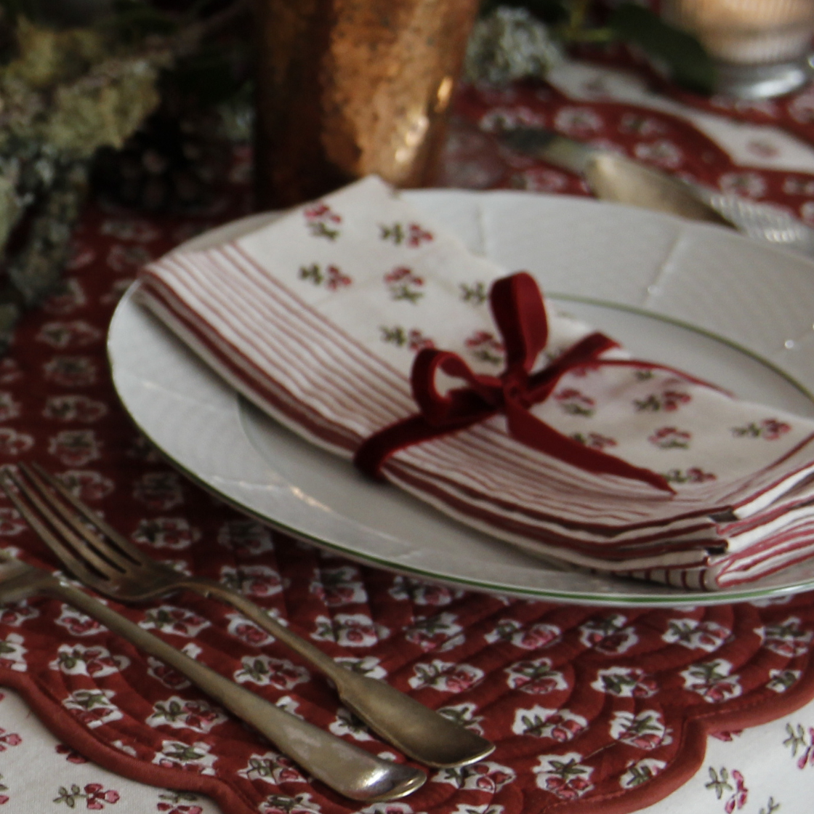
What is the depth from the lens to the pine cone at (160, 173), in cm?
96.5
